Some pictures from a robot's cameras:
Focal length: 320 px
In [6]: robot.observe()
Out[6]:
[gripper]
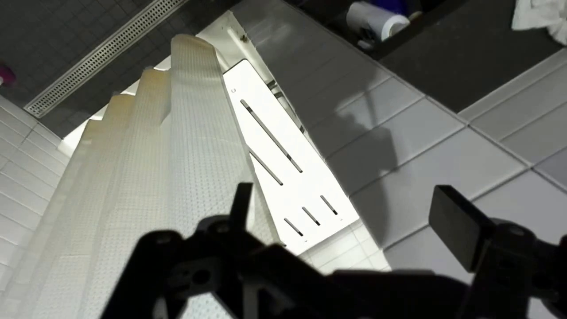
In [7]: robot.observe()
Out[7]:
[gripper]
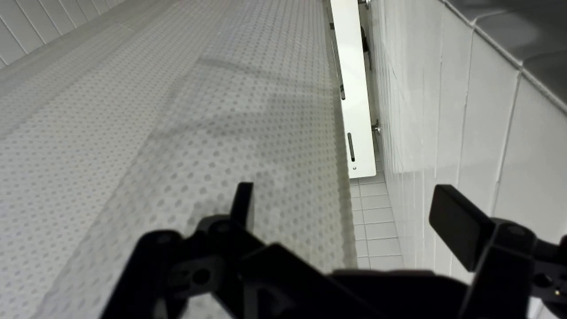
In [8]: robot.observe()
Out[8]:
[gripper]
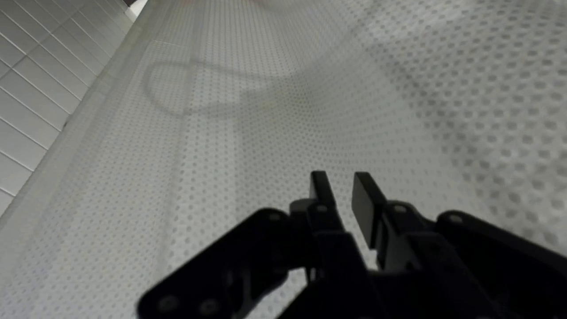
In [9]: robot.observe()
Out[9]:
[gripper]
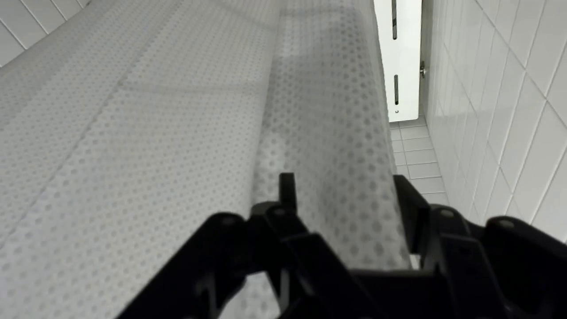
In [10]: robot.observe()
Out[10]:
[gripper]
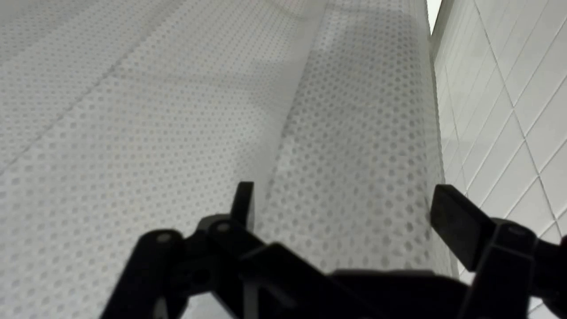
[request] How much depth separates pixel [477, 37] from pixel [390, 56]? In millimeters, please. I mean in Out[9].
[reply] Taking pixel [477, 37] as the reference, pixel [390, 56] is farther away by 578 millimeters.
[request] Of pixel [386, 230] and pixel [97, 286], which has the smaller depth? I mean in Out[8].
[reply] Checking pixel [386, 230] against pixel [97, 286], the one with less depth is pixel [386, 230].
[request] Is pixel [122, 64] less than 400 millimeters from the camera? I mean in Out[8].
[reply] No.
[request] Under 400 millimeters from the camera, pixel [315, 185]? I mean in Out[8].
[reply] Yes.
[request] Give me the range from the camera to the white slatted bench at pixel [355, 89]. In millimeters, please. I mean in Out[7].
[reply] The white slatted bench at pixel [355, 89] is at a depth of 1215 millimeters.
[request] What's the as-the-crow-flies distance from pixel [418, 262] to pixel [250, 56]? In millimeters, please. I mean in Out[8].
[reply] The distance separating pixel [418, 262] and pixel [250, 56] is roughly 414 millimeters.
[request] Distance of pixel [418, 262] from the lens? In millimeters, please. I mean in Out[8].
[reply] Relative to the camera, pixel [418, 262] sits at a depth of 92 millimeters.
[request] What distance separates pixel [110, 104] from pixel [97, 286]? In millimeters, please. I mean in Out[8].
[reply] distance from pixel [110, 104] to pixel [97, 286] is roughly 322 millimeters
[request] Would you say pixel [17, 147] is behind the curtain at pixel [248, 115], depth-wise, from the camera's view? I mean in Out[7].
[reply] Yes.
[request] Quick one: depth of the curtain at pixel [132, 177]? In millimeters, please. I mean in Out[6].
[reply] Judging by eye, the curtain at pixel [132, 177] is 767 millimeters from the camera.
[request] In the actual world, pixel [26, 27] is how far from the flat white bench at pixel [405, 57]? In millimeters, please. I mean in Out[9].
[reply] The direct distance between pixel [26, 27] and the flat white bench at pixel [405, 57] works out to 1189 millimeters.
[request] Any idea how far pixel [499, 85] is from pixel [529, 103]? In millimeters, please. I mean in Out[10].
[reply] The vector from pixel [499, 85] to pixel [529, 103] has a length of 138 millimeters.
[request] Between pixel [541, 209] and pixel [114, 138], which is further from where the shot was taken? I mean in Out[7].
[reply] Of pixel [114, 138] and pixel [541, 209], the one farther from the camera is pixel [114, 138].
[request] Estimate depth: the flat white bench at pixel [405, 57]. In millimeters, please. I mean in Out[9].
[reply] In camera coordinates, the flat white bench at pixel [405, 57] has a depth of 1275 millimeters.
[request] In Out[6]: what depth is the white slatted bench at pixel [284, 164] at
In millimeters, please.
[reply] The estimated depth of the white slatted bench at pixel [284, 164] from the camera is 1202 millimeters.
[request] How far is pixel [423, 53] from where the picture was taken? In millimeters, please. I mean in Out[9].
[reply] The camera is separated from pixel [423, 53] by 1256 millimeters.
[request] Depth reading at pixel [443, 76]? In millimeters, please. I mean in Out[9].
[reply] The depth of pixel [443, 76] is 1063 millimeters.
